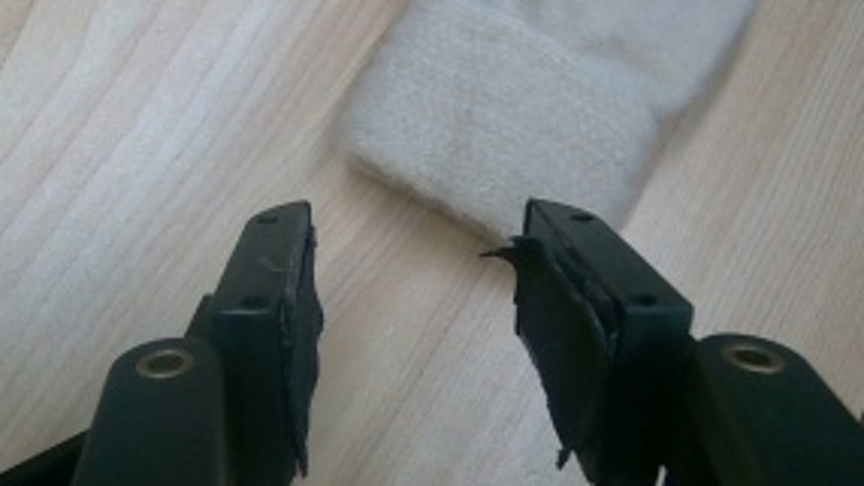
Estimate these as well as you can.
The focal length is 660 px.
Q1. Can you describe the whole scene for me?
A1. Two black gripper fingers reach in from the bottom of the view, held apart, with worn and torn material on their inner faces. Beyond them, a pale grey-beige piece of fabric lies on a light surface with a wood grain. Nothing is held between the fingers.

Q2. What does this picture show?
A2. It shows an open black gripper with ragged inner pads in front of a pale piece of fabric on a light wood-grain surface.

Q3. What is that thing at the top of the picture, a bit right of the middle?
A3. It's a piece of soft, pale grey-beige fabric that looks folded over at its end.

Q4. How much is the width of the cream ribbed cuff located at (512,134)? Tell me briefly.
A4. The estimated width of the cream ribbed cuff located at (512,134) is 72 mm.

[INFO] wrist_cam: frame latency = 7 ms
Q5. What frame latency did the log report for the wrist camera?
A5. The log reported a frame latency of 7 ms.

